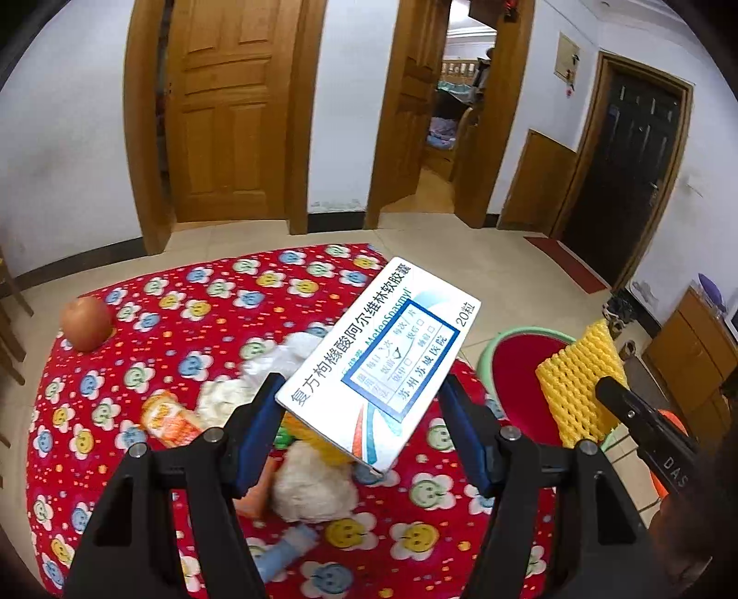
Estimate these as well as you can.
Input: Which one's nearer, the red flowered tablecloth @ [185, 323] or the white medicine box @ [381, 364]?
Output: the white medicine box
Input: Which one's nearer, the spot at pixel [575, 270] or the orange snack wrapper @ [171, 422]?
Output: the orange snack wrapper @ [171, 422]
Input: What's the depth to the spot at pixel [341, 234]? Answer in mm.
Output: about 1639 mm
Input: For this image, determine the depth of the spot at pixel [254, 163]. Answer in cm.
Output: about 141.7 cm
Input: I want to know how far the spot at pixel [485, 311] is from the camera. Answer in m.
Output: about 1.281 m
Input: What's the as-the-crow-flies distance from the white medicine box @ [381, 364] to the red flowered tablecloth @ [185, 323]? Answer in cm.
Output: about 29.2 cm
